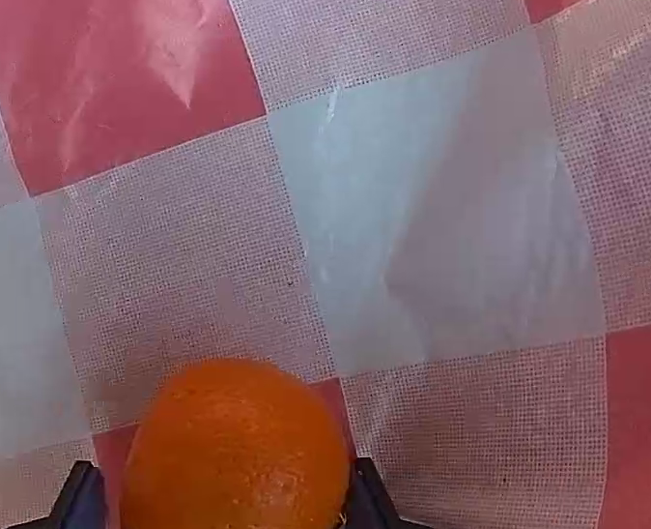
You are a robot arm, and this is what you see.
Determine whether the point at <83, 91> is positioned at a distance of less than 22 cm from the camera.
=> Yes.
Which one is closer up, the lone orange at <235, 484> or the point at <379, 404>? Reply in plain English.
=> Between the point at <379, 404> and the lone orange at <235, 484>, the nearer to the camera turns out to be the lone orange at <235, 484>.
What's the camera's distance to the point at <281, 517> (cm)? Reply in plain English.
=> In this image, the depth of the point at <281, 517> is roughly 8.6 cm.
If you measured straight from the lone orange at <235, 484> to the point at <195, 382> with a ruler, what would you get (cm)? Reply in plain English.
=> The lone orange at <235, 484> and the point at <195, 382> sit about 1.8 cm from each other.
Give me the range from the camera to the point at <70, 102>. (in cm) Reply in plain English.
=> The image puts the point at <70, 102> at a depth of 11.4 cm.
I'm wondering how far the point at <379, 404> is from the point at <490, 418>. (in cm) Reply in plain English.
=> The actual distance between the point at <490, 418> and the point at <379, 404> is close to 2.7 cm.
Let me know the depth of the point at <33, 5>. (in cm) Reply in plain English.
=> Relative to the camera, the point at <33, 5> sits at a depth of 10.3 cm.
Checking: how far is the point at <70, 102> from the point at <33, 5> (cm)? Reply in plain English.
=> The Euclidean distance from the point at <70, 102> to the point at <33, 5> measures 2.3 cm.
